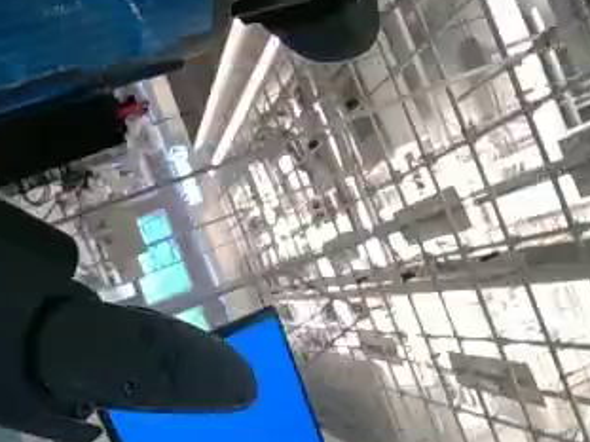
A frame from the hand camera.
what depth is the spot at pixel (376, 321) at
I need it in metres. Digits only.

5.75

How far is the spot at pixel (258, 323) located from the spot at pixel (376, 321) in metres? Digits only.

4.55

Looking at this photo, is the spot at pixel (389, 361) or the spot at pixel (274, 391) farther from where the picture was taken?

spot at pixel (389, 361)

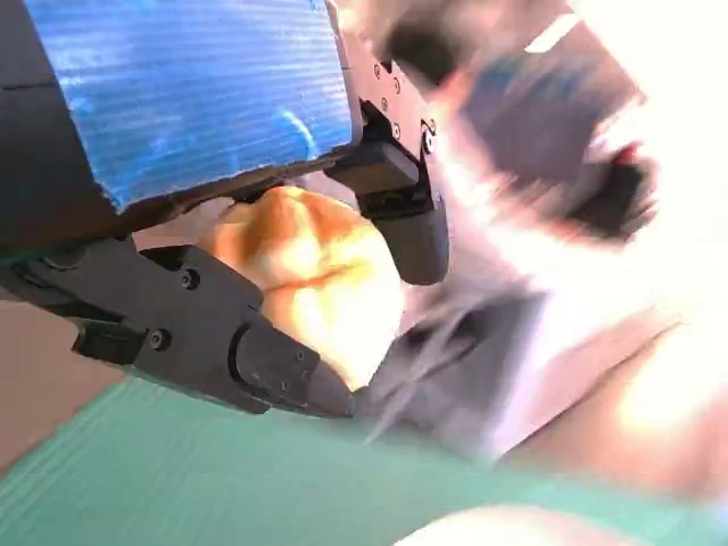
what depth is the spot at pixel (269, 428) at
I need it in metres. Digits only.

0.36

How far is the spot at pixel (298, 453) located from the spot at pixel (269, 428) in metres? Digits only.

0.04

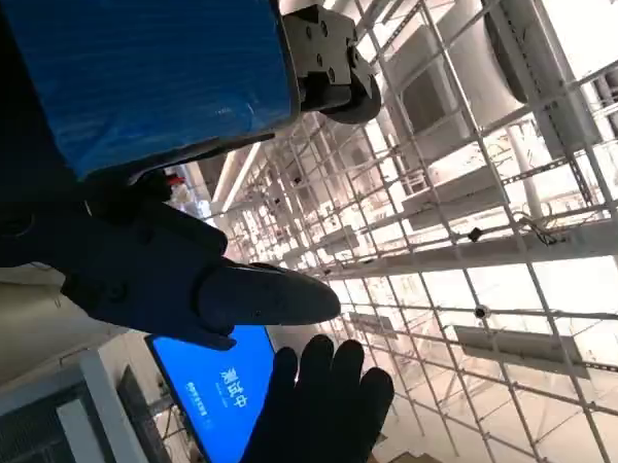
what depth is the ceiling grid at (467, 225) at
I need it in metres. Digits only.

3.11

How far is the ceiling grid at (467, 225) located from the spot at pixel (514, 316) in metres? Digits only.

0.77

